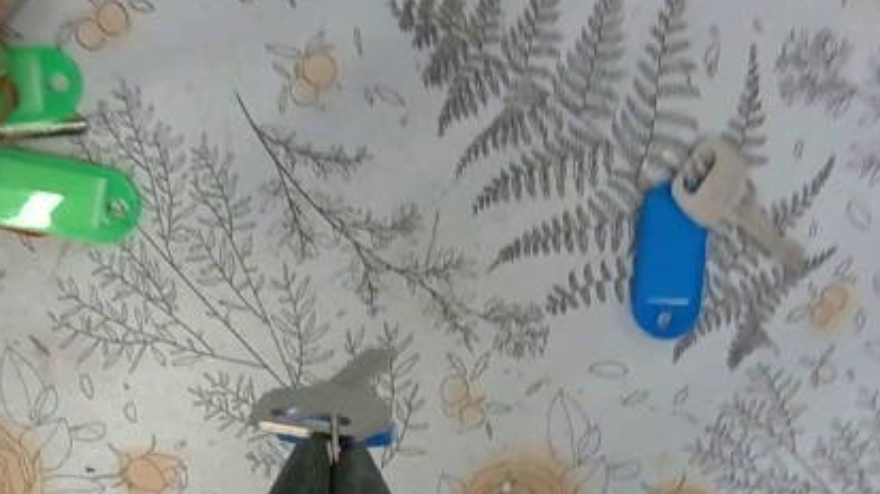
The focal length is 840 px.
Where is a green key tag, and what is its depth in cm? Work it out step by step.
Pixel: (47, 194)
Edges: (46, 232), (58, 158)
Apparent size = √((58 − 46)² + (232 − 158)²) = 75 px
Actual size ≈ 2.1 cm
Distance from the camera = focal length × actual size / apparent size = 840 × 2.1 / 75 = 23.5 cm
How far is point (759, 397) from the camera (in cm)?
26.9
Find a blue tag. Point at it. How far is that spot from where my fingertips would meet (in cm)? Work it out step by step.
Where the fingertips would meet: at (334, 463), depth ≈ 14.9 cm
Blue tag: at (674, 243), depth ≈ 25.3 cm
Ahead = object depth − fingertip depth = 25.3 − 14.9 = 10.4 cm
Right of the fingertips ≈ 10.3 cm
Down from the fingertips ≈ -5.4 cm
Total distance = √(ahead² + right² + down²) = √(10.4² + 10.3² + (-5.4)²) = 15.6 cm
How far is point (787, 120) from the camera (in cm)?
25.3
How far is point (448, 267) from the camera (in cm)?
25.6
